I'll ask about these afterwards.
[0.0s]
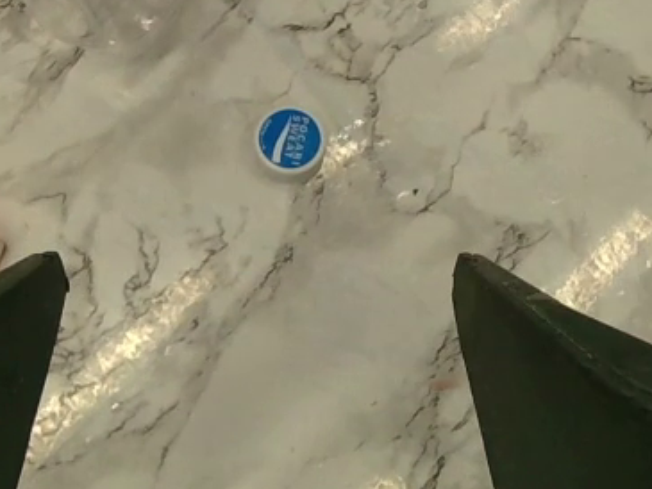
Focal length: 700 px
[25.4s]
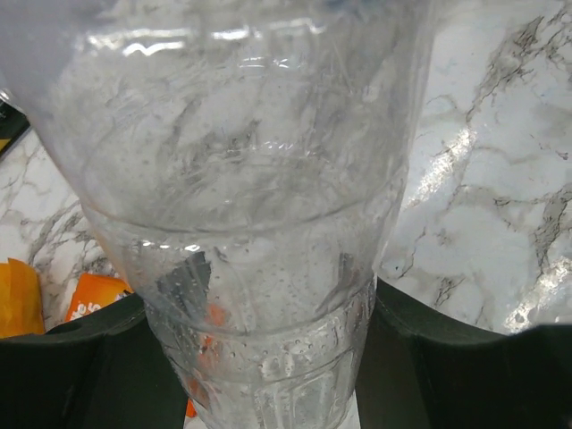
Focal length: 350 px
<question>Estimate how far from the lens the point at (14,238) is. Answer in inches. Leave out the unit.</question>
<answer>17.9</answer>
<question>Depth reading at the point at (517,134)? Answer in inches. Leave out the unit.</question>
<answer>12.9</answer>
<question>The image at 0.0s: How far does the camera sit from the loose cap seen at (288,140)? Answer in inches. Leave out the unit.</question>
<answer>10.9</answer>
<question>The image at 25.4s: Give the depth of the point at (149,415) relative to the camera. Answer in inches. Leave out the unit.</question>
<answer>3.5</answer>
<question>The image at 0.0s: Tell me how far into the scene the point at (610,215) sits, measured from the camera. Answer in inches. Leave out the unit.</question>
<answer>11.8</answer>
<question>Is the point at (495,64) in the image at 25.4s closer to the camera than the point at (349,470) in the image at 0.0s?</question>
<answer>No.</answer>
